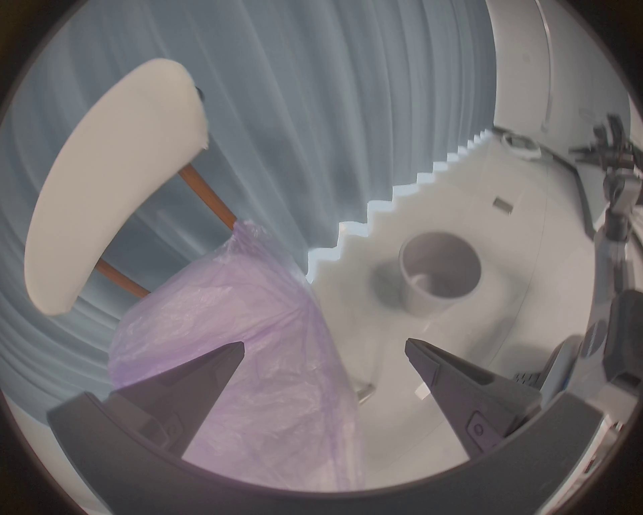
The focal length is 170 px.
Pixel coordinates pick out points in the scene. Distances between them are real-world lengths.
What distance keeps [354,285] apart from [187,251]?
596 mm

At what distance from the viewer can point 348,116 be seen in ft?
1.419

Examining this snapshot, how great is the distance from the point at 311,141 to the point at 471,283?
62.2 cm

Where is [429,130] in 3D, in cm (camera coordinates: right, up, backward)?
(56.6, 67.3, -69.0)

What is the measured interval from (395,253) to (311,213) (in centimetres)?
38.9

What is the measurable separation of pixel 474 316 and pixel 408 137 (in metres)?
0.803

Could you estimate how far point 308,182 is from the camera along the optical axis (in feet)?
1.659

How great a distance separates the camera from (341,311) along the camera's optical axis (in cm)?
63.2

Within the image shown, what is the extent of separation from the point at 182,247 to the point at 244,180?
0.272 metres

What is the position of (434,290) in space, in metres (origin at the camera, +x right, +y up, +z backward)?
(0.403, -0.115, -0.545)

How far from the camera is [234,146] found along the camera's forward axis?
355 mm

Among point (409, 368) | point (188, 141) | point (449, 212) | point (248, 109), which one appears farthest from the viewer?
point (449, 212)

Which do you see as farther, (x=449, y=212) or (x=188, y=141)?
(x=449, y=212)

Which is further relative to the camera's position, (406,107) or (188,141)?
(406,107)

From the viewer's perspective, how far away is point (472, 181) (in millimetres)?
798

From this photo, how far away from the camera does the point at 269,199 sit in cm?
50.3

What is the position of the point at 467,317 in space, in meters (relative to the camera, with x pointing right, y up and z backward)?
(0.493, -0.199, -0.460)

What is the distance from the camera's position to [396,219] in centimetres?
81.8

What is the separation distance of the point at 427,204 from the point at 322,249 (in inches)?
23.83

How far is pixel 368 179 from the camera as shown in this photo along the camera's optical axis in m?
0.747

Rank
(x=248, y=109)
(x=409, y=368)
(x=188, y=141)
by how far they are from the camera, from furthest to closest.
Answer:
(x=409, y=368) > (x=248, y=109) > (x=188, y=141)

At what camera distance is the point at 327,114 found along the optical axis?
1.488 feet

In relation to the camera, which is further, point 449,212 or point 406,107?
point 449,212
